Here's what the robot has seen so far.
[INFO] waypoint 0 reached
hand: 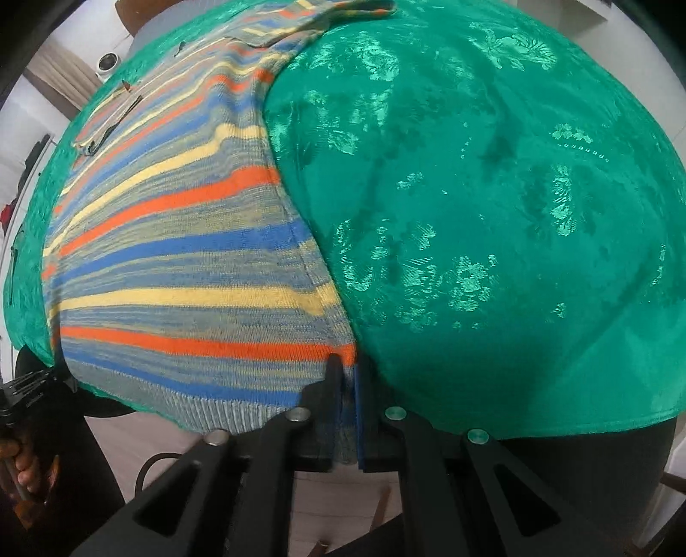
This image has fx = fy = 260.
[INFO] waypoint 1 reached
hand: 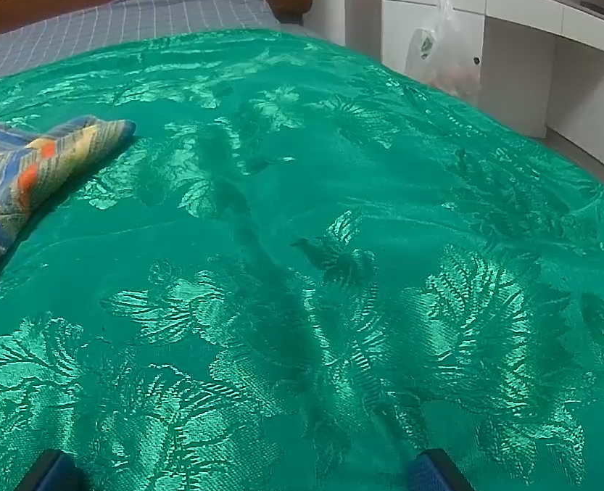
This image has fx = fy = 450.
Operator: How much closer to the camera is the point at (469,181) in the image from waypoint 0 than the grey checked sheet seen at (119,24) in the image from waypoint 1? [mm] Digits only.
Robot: 1074
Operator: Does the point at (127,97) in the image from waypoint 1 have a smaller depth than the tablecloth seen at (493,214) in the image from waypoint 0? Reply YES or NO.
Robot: NO.
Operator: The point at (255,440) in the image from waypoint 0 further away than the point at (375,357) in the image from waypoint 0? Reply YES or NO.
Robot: NO.
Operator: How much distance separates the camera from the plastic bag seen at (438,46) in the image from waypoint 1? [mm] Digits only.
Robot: 1369
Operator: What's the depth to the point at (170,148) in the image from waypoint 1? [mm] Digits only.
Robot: 247
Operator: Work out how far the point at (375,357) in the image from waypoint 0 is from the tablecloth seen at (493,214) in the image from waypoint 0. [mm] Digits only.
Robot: 83
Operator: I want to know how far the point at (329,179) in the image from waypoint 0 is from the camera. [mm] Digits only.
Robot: 116
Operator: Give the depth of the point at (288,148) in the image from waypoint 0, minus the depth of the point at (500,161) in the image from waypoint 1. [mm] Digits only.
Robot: -109
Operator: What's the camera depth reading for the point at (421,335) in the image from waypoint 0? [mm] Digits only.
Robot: 106
